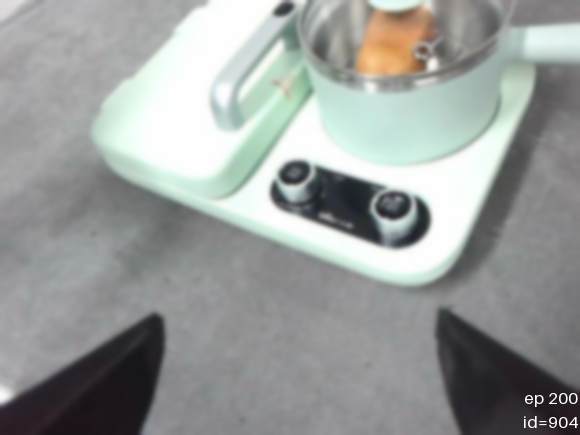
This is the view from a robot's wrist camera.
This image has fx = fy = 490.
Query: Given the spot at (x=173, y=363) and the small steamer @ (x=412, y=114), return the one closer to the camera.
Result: the small steamer @ (x=412, y=114)
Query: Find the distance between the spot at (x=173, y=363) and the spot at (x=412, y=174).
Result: 24.7 centimeters
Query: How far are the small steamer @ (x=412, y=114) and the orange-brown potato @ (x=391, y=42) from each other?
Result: 5.7 centimeters
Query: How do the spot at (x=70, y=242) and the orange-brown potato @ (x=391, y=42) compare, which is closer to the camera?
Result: the orange-brown potato @ (x=391, y=42)
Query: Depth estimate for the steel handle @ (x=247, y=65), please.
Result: 40.9 centimeters
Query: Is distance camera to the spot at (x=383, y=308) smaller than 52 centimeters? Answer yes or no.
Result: yes
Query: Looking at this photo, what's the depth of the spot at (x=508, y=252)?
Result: 39.5 centimeters
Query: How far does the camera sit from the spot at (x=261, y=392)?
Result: 37.8 centimeters
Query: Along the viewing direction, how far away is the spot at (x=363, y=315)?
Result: 39.3 centimeters
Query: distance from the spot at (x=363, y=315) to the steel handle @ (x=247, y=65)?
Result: 22.5 centimeters
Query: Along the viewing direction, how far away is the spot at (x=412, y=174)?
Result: 39.1 centimeters
